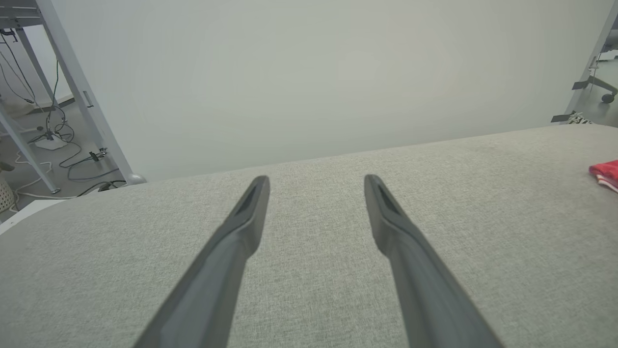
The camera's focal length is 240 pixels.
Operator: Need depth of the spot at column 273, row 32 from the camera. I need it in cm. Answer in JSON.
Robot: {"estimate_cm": 45.6}
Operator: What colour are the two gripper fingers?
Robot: The gripper fingers are grey.
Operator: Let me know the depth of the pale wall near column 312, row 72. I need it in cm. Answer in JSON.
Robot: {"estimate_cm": 50.7}
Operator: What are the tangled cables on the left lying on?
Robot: Many of them are lying on the floor, beyond the end of the panel.
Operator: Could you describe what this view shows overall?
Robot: Two gripper fingers reach out over a wide, mostly empty surface with a fine, fabric-like texture. A plain panel stands along the back, and parts of the room show past its ends, including a tangle of cables on the left. A folded item is partly visible at the right edge.
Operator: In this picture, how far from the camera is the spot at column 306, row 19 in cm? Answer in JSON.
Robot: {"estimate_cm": 45.0}
